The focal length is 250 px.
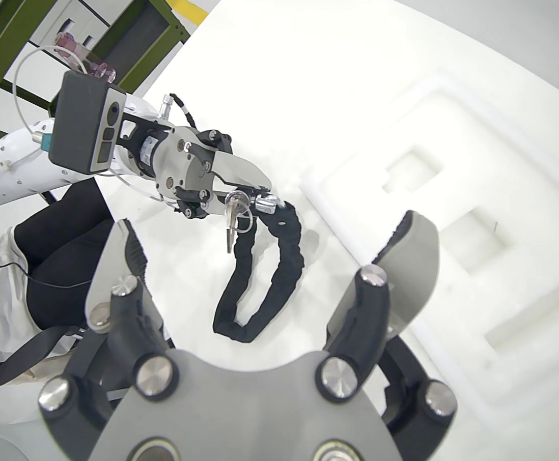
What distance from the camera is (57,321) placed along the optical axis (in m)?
0.567

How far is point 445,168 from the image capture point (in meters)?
0.261

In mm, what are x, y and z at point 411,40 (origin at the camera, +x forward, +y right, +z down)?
(315, 179, -256)

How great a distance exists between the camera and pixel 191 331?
1.271 ft

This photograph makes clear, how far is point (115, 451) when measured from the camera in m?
0.046

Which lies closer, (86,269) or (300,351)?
(300,351)

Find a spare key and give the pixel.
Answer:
[229,236]

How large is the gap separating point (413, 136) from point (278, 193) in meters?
0.182

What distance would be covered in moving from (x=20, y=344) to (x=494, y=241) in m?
0.950

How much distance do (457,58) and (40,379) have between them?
44.79 inches

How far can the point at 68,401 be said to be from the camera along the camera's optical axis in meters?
0.060

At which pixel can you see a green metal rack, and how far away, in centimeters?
(23, 23), 45.3 centimeters

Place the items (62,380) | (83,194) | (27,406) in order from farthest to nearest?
(27,406), (83,194), (62,380)

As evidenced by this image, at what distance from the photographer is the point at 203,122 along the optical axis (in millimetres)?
415

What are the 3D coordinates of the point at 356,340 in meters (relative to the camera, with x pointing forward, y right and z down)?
(0.072, 0.021, 0.031)

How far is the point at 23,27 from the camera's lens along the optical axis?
46.2cm

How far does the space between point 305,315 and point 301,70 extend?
0.360m

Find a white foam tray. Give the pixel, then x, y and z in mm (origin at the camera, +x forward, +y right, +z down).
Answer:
(450, 196), at (258, 173, -35)

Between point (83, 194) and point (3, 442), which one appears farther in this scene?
point (83, 194)

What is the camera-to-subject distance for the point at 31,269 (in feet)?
1.939
